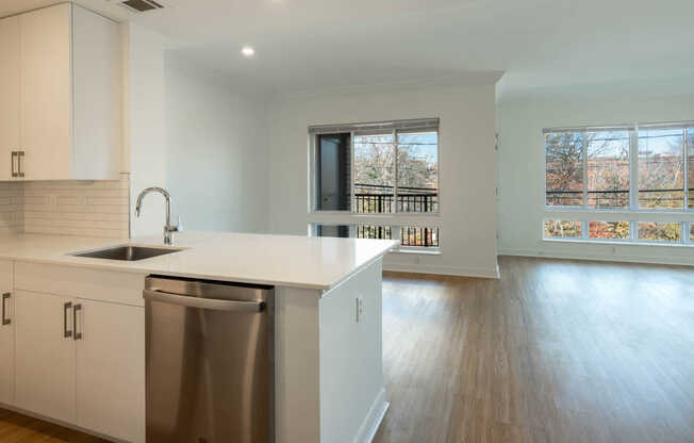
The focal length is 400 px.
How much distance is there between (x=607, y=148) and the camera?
6.47 metres

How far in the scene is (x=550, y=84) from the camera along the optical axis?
555cm

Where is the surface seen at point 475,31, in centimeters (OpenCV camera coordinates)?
(121, -179, 373)

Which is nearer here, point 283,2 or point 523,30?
point 283,2

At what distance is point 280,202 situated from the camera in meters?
6.34

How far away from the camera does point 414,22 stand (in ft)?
11.6

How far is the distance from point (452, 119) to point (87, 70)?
13.9 ft

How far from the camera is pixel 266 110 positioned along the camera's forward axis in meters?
6.28

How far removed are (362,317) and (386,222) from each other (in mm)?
4073

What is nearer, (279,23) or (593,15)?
(279,23)

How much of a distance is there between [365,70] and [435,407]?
13.2 ft

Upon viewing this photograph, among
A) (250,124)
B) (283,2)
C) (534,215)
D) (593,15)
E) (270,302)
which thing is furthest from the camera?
(534,215)

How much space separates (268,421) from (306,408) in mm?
145

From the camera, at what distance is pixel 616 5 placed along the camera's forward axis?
10.6 feet

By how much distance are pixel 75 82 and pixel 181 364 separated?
74.3 inches

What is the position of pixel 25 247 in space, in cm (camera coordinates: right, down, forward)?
(-179, 15, 220)

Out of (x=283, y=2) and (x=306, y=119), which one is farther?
(x=306, y=119)

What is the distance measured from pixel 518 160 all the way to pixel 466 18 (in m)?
4.03

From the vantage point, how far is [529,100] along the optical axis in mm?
6578

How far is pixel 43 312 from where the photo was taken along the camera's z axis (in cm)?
190

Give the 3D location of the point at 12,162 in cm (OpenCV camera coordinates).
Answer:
(-213, -38, 252)

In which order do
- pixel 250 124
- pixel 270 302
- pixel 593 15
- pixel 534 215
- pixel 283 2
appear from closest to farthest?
pixel 270 302 → pixel 283 2 → pixel 593 15 → pixel 250 124 → pixel 534 215

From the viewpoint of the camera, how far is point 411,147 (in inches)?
227
